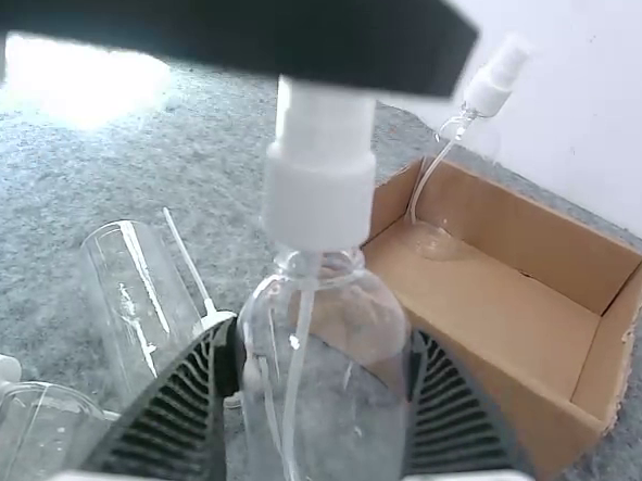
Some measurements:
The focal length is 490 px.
Please tell me the depth of the surface at [108, 397] as seen from the camera. Use cm. Number only. 22.1
Which of the surface at [116, 215] and the surface at [581, 169] is at the front, depth-wise? surface at [116, 215]
For the surface at [384, 206] and the surface at [303, 301], whose distance to the camera is larger? surface at [384, 206]
Depth of the surface at [347, 432] from the viewer (cm)? Number only. 11.2
Length of the straight line joining the surface at [581, 169] and the surface at [186, 136] (cm)? Number only. 37.0
